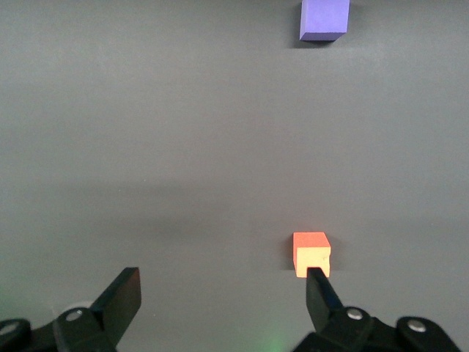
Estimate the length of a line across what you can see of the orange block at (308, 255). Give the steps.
Physical size ~ 6.4 cm
Endpoints: (293, 255), (329, 255)
Size in the image = 329 - 293 = 36 px
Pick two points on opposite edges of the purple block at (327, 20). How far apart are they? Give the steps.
Physical size ~ 6.8 cm
Endpoints: (301, 20), (347, 20)
Size in the image = 347 - 301 = 46 px
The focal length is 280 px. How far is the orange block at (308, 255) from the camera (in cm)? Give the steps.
Distance from the camera = focal length * physical size / size in the image = 280 * 6.4 / 36 = 49.8 cm
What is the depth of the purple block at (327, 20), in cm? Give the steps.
Distance from the camera = focal length * physical size / size in the image = 280 * 6.8 / 46 = 41.4 cm
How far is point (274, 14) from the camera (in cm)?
47.2
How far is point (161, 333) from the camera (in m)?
0.66
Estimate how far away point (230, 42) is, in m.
0.49
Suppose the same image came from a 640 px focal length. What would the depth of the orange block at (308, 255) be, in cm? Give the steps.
Distance from the camera = focal length * physical size / size in the image = 640 * 6.4 / 36 = 113.8 cm
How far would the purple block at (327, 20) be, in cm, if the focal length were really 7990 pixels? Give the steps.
Distance from the camera = focal length * physical size / size in the image = 7990 * 6.8 / 46 = 1181.1 cm
